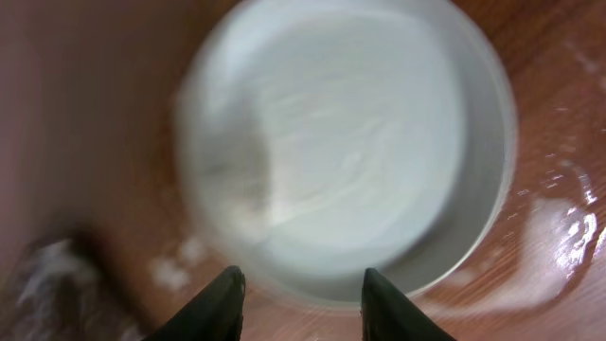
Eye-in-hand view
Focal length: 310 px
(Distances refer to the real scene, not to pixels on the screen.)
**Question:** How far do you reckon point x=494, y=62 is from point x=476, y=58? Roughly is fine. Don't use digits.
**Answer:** one centimetre

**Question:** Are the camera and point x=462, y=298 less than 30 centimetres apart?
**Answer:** yes

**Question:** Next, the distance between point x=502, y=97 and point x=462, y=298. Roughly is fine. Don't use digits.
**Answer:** twelve centimetres

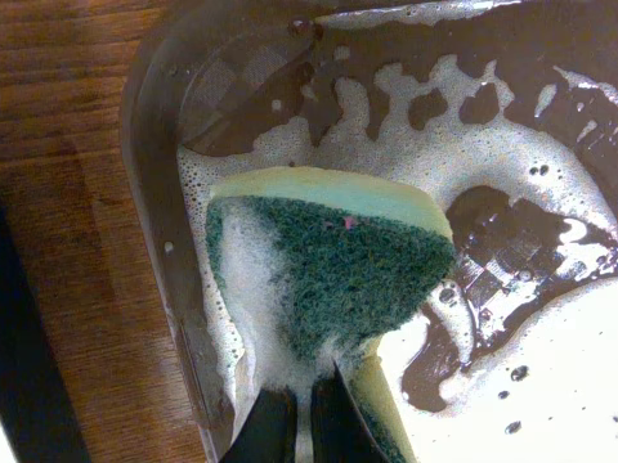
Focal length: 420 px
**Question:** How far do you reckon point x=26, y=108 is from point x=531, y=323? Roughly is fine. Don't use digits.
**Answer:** twenty centimetres

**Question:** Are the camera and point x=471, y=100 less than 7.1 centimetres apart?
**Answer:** no

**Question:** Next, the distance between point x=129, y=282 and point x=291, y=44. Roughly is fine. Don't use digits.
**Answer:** ten centimetres

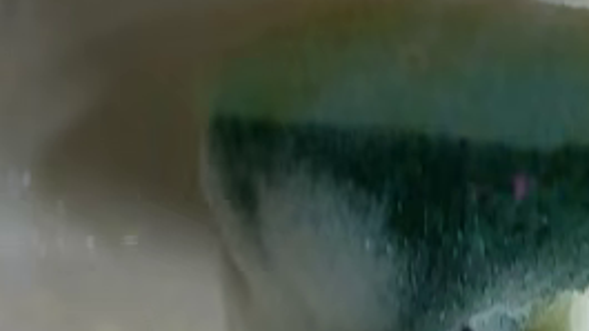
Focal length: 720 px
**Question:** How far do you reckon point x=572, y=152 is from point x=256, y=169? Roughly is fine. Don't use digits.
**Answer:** three centimetres

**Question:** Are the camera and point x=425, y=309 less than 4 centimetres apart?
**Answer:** no

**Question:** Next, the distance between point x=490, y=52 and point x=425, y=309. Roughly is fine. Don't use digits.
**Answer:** three centimetres

